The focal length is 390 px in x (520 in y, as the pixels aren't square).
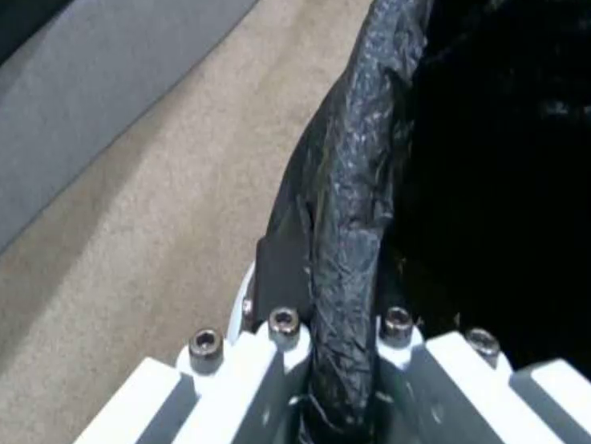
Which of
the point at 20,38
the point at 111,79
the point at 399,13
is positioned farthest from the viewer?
the point at 111,79

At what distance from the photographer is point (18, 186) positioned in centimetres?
48.1

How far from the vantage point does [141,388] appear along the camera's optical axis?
0.077m

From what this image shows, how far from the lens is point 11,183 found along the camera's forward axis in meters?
0.470

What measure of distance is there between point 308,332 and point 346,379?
1.2 cm

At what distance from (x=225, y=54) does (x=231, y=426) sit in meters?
0.708

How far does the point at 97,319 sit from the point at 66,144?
0.632 feet

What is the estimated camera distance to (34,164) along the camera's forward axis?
48.8 centimetres

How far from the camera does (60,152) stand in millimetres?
519

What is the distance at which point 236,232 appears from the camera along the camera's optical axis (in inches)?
21.16

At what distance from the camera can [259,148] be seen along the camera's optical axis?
61.3 cm

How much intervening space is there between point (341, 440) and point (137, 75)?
59.7cm

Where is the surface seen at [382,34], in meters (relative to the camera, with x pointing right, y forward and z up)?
(0.023, 0.104, 0.037)

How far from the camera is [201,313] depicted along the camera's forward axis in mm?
478

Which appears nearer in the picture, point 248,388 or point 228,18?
point 248,388

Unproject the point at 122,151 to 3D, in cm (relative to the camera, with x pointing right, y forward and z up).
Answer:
(-26.8, 59.3, 8.2)

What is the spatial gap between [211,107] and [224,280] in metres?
0.254

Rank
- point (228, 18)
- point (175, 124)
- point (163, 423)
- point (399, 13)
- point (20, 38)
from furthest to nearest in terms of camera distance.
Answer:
point (228, 18)
point (175, 124)
point (20, 38)
point (399, 13)
point (163, 423)

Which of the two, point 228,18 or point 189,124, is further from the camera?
point 228,18

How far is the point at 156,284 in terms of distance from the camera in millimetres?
491

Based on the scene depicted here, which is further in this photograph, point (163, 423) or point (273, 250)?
point (273, 250)

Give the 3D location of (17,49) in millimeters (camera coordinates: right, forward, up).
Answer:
(-300, 406, 139)

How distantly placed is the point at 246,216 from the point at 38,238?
282mm
